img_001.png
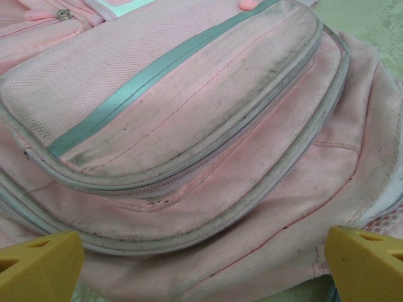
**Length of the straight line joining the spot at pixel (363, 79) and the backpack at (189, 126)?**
118 mm.

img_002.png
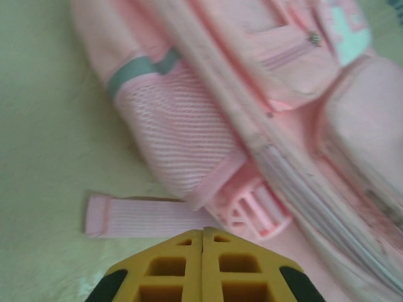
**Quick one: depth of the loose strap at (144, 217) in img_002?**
176 mm.

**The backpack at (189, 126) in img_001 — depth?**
125 mm.

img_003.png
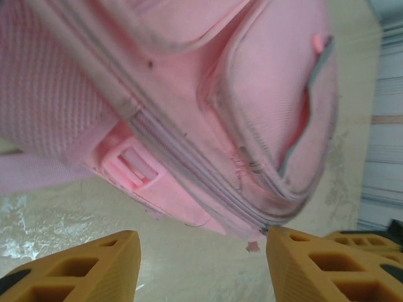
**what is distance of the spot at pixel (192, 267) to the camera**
272 mm.

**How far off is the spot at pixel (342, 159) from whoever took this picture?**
537 mm.

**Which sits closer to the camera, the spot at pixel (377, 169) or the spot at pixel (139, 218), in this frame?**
The spot at pixel (139, 218).

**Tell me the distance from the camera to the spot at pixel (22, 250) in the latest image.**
169 mm.

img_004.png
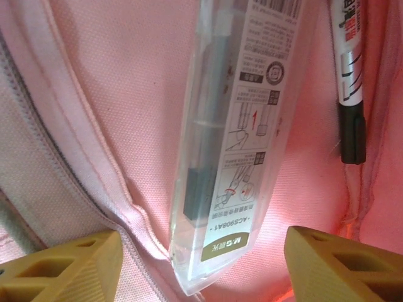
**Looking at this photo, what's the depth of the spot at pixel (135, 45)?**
77 mm.

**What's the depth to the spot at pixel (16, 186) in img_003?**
165 mm.

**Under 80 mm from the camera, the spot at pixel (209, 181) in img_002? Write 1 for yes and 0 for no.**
0

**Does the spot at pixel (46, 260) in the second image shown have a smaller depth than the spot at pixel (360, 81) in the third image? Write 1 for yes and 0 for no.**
1

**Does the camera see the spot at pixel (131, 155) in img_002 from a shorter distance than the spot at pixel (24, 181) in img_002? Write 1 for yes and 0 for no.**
0

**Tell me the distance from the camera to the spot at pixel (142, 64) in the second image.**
125 mm.

